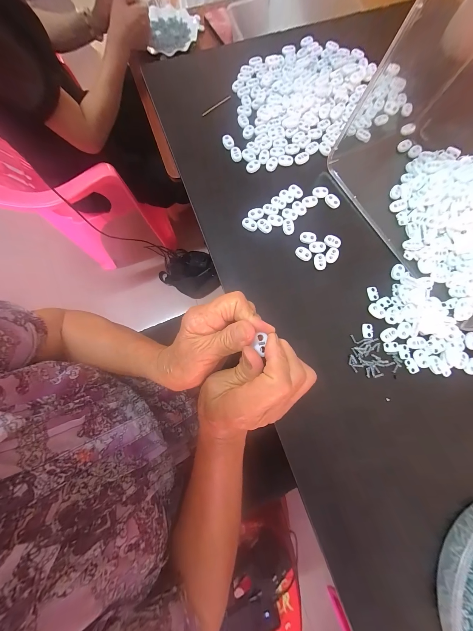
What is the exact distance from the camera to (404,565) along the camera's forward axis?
0.235 metres

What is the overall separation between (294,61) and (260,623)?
1.048 m

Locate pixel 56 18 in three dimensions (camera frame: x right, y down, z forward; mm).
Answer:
(-533, -879, 654)

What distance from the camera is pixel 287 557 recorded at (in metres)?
0.471

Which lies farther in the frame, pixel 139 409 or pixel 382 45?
pixel 382 45

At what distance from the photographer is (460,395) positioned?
0.269 m

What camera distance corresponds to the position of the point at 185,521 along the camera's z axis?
22.8 cm

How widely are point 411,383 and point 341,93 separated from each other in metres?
0.442

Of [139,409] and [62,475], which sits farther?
[139,409]

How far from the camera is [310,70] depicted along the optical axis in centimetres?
35.7

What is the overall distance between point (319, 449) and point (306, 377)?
138 millimetres

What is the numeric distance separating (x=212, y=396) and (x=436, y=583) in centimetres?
32.0

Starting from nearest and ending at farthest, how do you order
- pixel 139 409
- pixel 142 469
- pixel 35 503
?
pixel 35 503
pixel 142 469
pixel 139 409

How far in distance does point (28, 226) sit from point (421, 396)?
224.6 cm

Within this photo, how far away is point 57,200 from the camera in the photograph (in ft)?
2.011

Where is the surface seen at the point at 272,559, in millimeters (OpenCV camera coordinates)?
(77, 525, 475)

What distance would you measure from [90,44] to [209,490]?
3.744 ft

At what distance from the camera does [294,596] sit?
0.479 metres

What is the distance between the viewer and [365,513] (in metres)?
0.238

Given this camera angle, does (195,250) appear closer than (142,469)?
No

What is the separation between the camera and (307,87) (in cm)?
33.8

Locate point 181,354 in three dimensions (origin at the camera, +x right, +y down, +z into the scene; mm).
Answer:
(-47, 34, 191)

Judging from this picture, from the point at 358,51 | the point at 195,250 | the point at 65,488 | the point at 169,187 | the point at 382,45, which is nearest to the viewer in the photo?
the point at 65,488
